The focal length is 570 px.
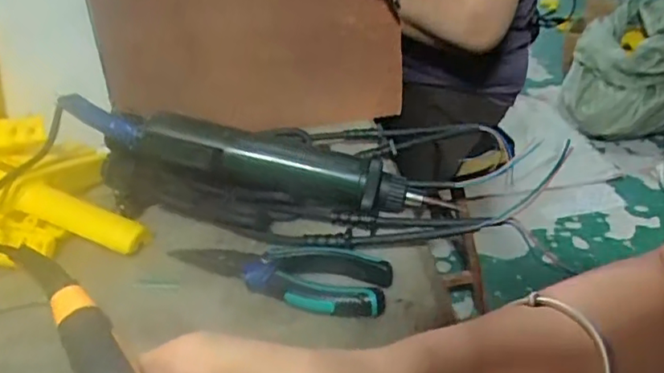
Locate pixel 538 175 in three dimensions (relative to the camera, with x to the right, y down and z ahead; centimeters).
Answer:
(75.3, -4.0, 209.5)

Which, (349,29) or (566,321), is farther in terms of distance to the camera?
(349,29)

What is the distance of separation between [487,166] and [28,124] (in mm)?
818

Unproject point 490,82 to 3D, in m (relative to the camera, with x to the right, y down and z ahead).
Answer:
(0.288, -0.189, 1.041)

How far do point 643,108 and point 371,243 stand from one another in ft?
6.146

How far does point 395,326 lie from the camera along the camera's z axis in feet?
1.160

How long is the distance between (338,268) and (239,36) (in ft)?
0.847

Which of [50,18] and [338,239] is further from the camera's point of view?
[50,18]

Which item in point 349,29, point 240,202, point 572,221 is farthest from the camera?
point 572,221

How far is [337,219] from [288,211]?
0.127 ft

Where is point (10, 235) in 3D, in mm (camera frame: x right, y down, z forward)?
(-245, 37, 438)

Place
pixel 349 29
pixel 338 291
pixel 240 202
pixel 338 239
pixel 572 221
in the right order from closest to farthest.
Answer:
pixel 338 291 → pixel 338 239 → pixel 240 202 → pixel 349 29 → pixel 572 221

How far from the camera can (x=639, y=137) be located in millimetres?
2025

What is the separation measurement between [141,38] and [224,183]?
7.82 inches

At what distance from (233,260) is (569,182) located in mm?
1763

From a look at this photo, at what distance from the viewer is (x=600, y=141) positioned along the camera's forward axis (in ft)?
6.713

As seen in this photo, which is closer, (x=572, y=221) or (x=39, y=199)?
(x=39, y=199)

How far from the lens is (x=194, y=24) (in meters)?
0.521

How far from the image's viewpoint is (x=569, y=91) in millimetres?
2135

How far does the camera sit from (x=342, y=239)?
404 mm

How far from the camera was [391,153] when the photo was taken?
0.514 metres

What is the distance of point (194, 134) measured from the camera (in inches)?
16.82

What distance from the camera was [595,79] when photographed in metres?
2.038
